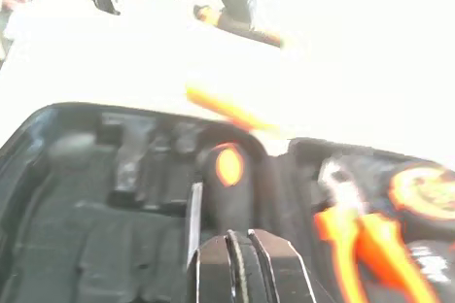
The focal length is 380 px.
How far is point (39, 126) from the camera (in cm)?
21.2
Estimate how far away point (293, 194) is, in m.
0.208
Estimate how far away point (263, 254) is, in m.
0.076
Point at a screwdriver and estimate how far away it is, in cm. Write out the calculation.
Position in the image: (227, 165)
Endpoints: (206, 189), (252, 186)
Apparent span = √((252 − 206)² + (189 − 186)²) = 46 px
True span ≈ 2.5 cm
Distance from the camera = focal length × true span ÷ apparent span = 380 × 2.5 ÷ 46 = 20.7 cm
